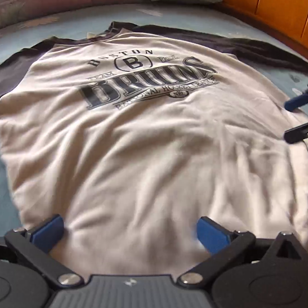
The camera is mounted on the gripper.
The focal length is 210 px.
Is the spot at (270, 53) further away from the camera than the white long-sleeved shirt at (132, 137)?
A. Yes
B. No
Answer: A
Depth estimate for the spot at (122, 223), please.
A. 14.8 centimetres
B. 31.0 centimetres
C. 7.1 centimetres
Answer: A
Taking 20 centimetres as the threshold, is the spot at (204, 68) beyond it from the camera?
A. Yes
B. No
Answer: A
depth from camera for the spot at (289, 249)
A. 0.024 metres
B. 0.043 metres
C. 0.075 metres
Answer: C
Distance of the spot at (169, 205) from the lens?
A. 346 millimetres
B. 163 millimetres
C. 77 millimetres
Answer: B
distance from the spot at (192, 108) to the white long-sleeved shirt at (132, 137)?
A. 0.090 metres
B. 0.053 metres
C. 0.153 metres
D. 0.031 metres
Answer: A
